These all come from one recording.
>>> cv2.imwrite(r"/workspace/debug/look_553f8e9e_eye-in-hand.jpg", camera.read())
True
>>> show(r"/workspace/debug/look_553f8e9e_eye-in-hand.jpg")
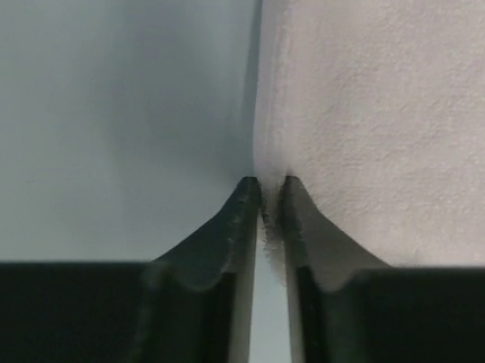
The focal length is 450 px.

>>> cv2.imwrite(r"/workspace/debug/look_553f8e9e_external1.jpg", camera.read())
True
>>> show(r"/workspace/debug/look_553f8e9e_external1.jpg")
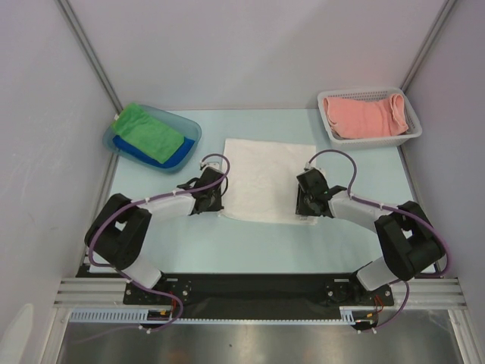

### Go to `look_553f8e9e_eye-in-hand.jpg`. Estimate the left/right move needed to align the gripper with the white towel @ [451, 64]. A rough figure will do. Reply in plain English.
I'd say 0.06 metres right.

